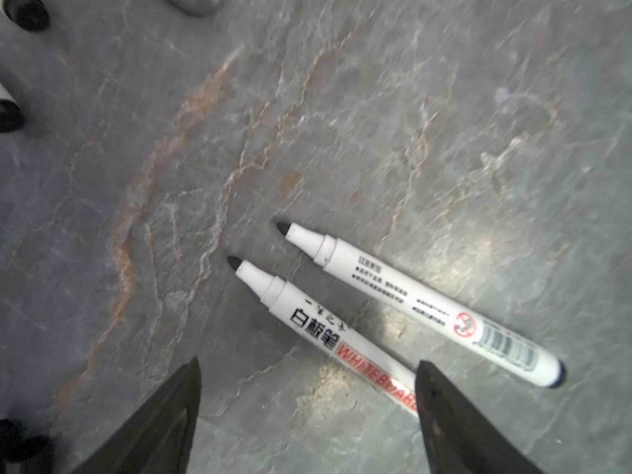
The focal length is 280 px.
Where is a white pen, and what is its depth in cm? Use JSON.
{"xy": [343, 260], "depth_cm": 10.8}
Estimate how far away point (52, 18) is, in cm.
11.7
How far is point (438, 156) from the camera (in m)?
0.116
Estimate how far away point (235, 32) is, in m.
0.116
